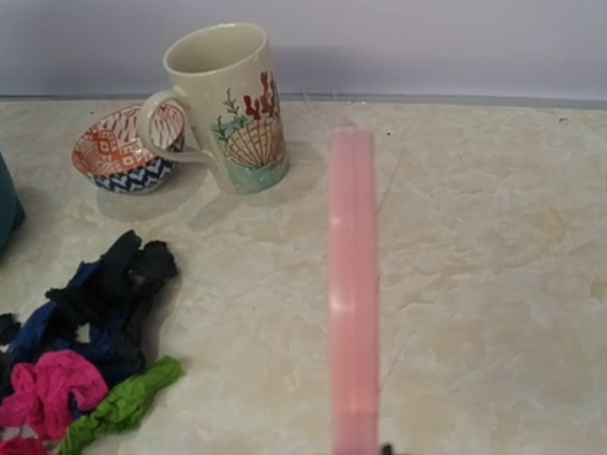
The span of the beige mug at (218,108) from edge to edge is 5 in.
